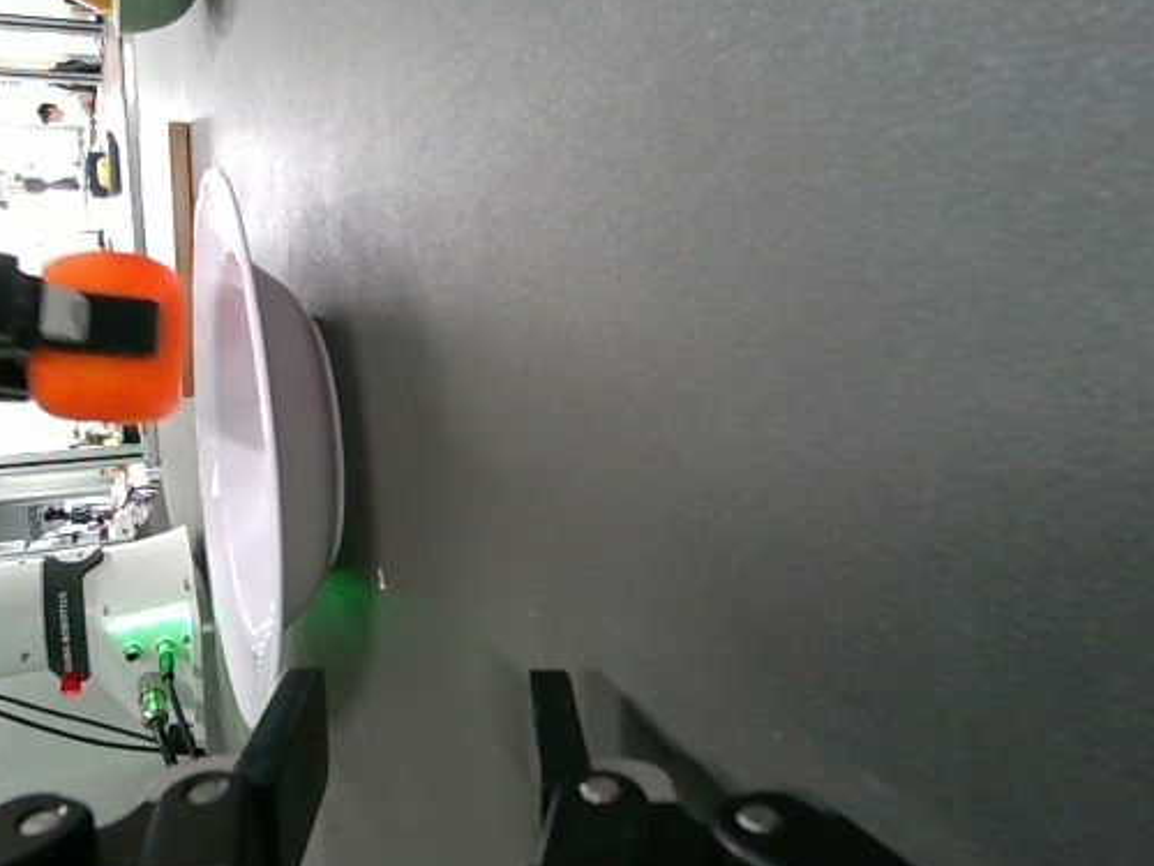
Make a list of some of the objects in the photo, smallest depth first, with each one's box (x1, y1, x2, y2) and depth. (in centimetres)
- white bowl: [194, 169, 344, 725]; 25.6 cm
- wooden board: [168, 122, 194, 397]; 73.6 cm

